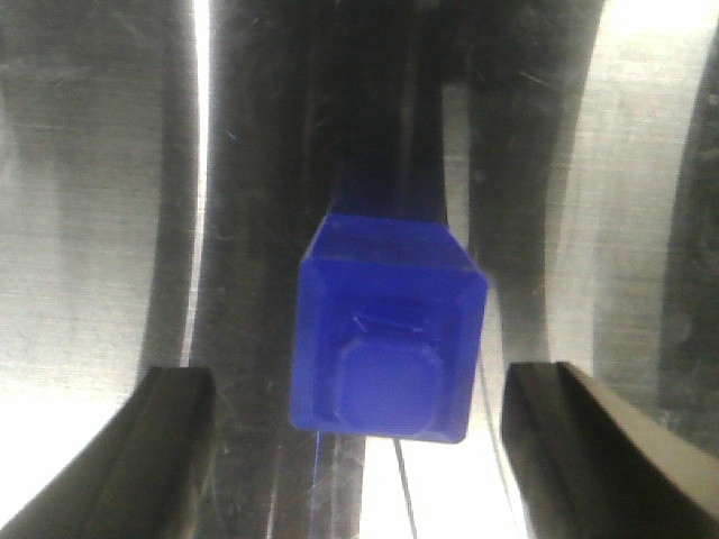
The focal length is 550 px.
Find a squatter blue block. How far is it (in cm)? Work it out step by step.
Pixel: (393, 294)
Edges: (297, 319), (478, 335)
Span in pixels = √((478 − 297)² + (335 − 319)²) = 182 px
Real span ≈ 4.4 cm
Distance from the camera = focal length × real span ÷ span in pixels = 550 × 4.4 ÷ 182 = 13.3 cm
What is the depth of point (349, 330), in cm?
13.3
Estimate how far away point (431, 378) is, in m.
0.134
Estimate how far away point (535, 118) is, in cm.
19.4
